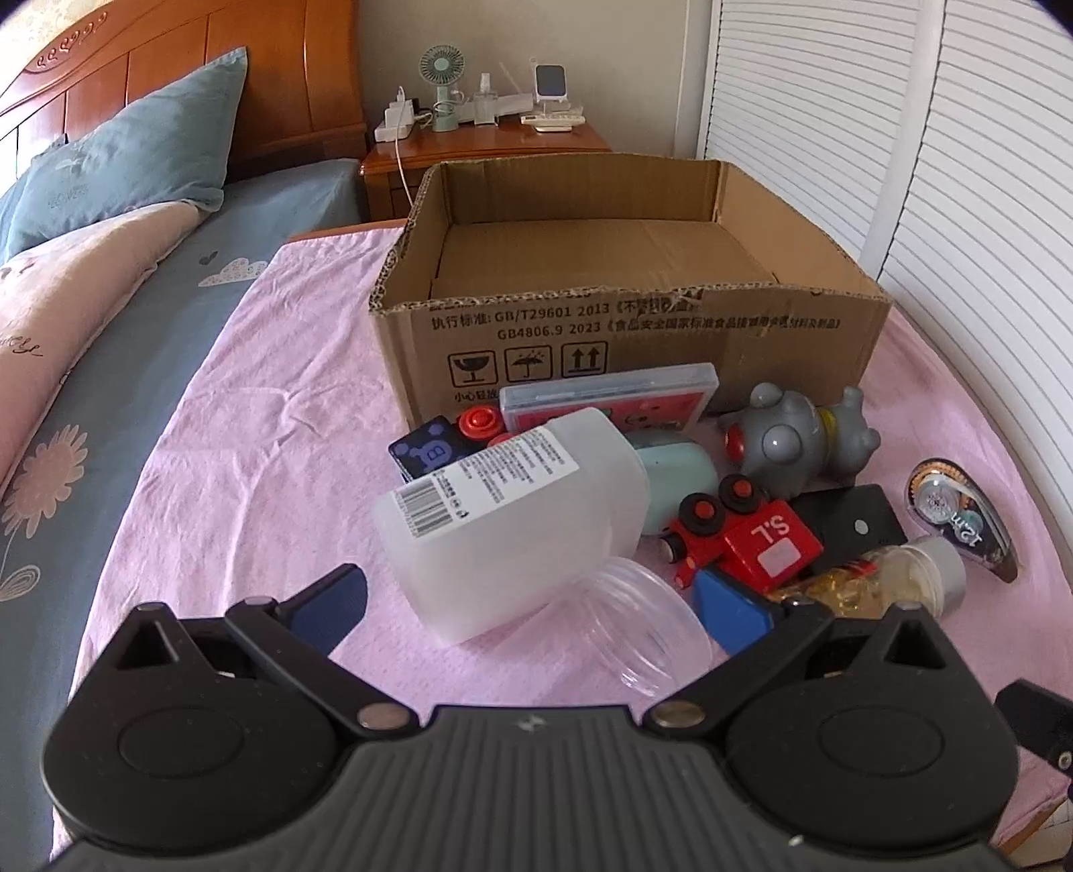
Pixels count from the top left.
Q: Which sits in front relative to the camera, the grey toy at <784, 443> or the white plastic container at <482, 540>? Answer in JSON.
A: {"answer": "white plastic container"}
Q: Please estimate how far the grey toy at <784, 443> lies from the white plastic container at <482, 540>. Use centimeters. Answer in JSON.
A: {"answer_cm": 13.9}
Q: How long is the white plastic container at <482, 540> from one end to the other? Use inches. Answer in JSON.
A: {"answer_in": 3.2}
